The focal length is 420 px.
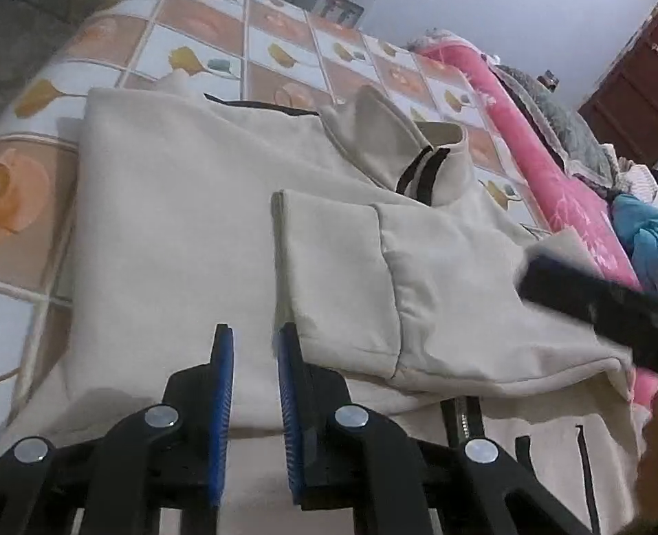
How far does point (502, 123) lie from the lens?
0.659 m

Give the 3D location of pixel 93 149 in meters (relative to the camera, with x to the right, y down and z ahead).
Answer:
(-0.118, -0.059, 0.185)

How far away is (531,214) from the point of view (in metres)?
0.517

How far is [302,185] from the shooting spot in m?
0.258

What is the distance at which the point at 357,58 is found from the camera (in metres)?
0.536

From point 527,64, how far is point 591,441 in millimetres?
2626

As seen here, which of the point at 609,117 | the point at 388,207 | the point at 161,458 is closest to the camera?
the point at 161,458

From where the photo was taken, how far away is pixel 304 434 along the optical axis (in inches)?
3.03

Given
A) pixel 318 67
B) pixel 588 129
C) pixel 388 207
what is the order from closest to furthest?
pixel 388 207 → pixel 318 67 → pixel 588 129

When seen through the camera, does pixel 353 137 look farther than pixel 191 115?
Yes

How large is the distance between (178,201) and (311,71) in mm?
302

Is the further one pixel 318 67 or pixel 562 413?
pixel 318 67

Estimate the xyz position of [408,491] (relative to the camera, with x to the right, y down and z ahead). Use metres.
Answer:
(0.014, 0.036, 0.062)

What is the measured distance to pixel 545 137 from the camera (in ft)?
2.423

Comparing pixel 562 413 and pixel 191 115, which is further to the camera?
pixel 562 413

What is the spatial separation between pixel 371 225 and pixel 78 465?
0.752ft

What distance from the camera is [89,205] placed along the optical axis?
0.171 m

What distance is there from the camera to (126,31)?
29.1cm

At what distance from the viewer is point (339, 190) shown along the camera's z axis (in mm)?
280

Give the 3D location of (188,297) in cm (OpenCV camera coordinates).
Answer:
(-6.2, 1.4, 18.0)

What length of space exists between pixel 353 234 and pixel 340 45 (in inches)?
15.60

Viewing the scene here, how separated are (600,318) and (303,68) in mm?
386

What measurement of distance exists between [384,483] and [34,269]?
6.74 inches
